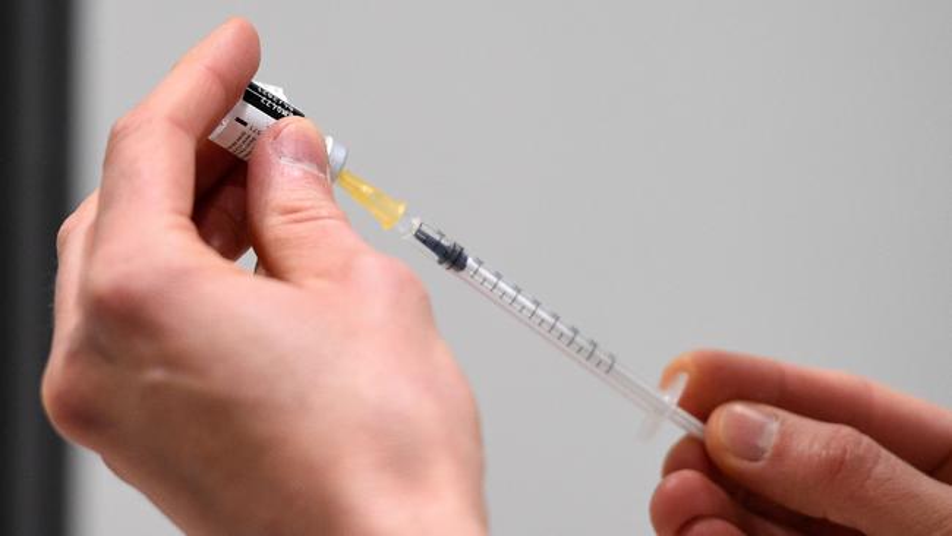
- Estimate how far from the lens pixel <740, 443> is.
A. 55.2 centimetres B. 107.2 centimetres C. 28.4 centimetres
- C.
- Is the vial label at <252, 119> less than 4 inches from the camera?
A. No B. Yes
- A.
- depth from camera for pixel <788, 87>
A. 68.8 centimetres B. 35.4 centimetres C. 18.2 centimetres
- B.
